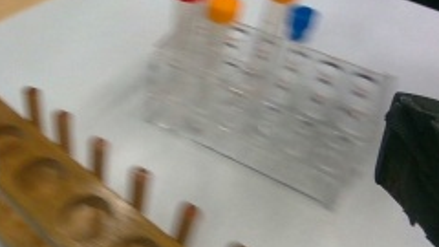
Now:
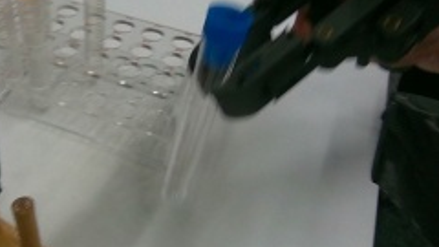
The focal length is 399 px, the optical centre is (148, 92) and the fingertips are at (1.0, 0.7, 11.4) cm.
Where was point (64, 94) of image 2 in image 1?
[230, 119]
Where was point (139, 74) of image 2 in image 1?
[321, 112]
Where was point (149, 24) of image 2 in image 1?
[322, 56]
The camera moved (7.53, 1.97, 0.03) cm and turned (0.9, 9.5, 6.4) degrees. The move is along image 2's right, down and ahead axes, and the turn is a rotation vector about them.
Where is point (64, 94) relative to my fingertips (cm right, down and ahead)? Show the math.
Same point in image 1: (230, 119)
Lens distortion: small
Corrected for the turn = (230, 119) rotated by (-0.9, -9.5, -6.4) degrees = (166, 119)
Disparity in x = 166 − 64 = 102 px
Pixels from centre = 166 − 148 = 18 px
Depth = (focal length × move right − pixels from centre × move ahead) / disparity = (399 × 7.53 − 18 × 0.03) / 102 = (3004.47 − 0.54) / 102 = 3003.93 / 102 = 29.5 cm
Right of the camera = (x − centre x) × depth / focal length = (64 − 148) × 29.5 / 399 = -6.2 cm
Down from the camera = (y − centre y) × depth / focal length = (94 − 92) × 29.5 / 399 = 0.1 cm
From the fingertips = (right, down, depth) − fingertips = (-6.2, 0.1, 29.5) − (1.0, 0.7, 11.4) = (-7.2, -0.6, 18.1) cm
Between the fingers? no
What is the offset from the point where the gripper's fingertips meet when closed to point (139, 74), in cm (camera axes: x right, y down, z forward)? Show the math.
Same point in image 1: (321, 112)
Lens distortion: small
Corrected for the turn = (321, 112) rotated by (-0.9, -9.5, -6.4) degrees = (249, 102)
Disparity in x = 249 − 139 = 110 px
Pixels from centre = 249 − 148 = 101 px
Depth = (focal length × move right − pixels from centre × move ahead) / disparity = (399 × 7.53 − 101 × 0.03) / 110 = (3004.47 − 3.03) / 110 = 3001.44 / 110 = 27.3 cm
Right of the camera = (x − centre x) × depth / focal length = (139 − 148) × 27.3 / 399 = -0.6 cm
Down from the camera = (y − centre y) × depth / focal length = (74 − 92) × 27.3 / 399 = -1.2 cm
From the fingertips = (right, down, depth) − fingertips = (-0.6, -1.2, 27.3) − (1.0, 0.7, 11.4) = (-1.6, -1.9, 15.9) cm
Between the fingers? no
